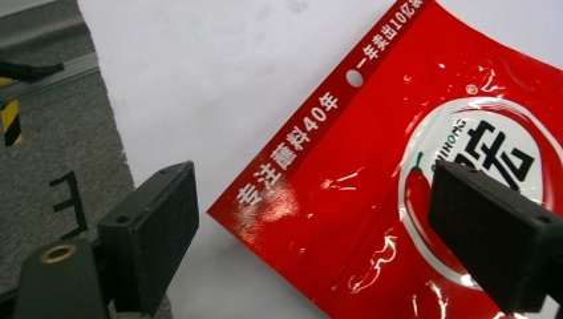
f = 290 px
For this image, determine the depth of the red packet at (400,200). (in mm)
Approximately 111 millimetres.
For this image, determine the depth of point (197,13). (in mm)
Approximately 178 millimetres.
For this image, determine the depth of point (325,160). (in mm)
Approximately 113 millimetres.
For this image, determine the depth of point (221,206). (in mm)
Approximately 92 millimetres.
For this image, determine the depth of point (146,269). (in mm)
Approximately 63 millimetres.
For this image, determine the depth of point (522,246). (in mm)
Approximately 61 millimetres.
